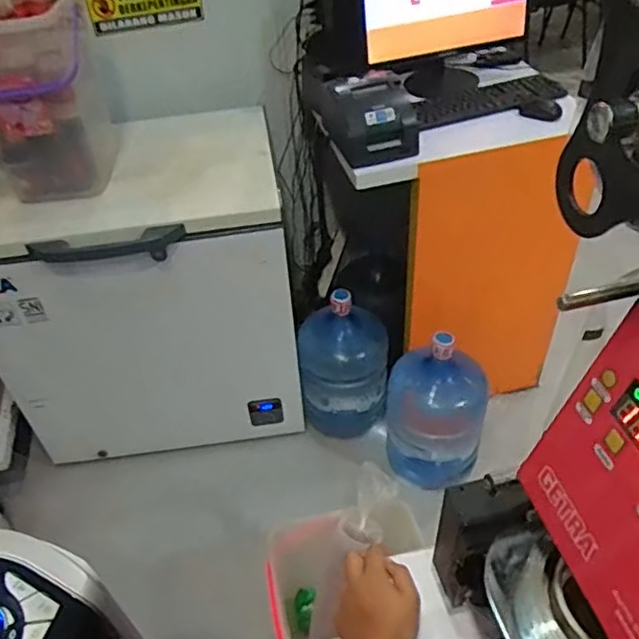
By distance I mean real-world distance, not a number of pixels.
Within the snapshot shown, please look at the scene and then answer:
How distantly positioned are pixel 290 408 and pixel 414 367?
40.8 cm

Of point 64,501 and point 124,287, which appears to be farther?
point 64,501

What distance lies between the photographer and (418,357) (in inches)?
64.07

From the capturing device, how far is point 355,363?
5.694 feet

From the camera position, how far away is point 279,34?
1.746 m

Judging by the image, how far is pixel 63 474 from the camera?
1.853 m

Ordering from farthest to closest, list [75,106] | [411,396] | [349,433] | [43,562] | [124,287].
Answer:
[349,433], [411,396], [124,287], [75,106], [43,562]

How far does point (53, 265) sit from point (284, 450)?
32.31 inches

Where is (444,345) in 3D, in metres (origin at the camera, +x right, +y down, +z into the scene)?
(0.306, 0.065, 1.501)

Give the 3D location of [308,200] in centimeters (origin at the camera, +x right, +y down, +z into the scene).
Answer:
(-4.0, -39.8, 203.6)

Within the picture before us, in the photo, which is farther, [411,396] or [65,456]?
[65,456]

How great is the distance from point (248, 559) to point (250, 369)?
1.735ft

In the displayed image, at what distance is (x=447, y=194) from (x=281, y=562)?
93.9cm

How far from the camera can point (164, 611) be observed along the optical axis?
5.073ft

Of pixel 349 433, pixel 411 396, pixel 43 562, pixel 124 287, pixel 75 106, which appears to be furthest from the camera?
pixel 349 433

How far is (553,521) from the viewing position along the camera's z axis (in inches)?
16.84

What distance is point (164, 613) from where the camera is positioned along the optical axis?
1544 mm

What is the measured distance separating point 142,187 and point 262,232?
1.099 feet

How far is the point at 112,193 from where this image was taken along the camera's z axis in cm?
146.4

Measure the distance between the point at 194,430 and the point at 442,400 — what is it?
2.623 feet

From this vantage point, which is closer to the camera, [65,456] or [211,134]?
[211,134]

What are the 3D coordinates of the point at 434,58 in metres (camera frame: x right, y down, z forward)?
(0.310, -0.707, 1.669)

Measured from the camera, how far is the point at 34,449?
1892mm
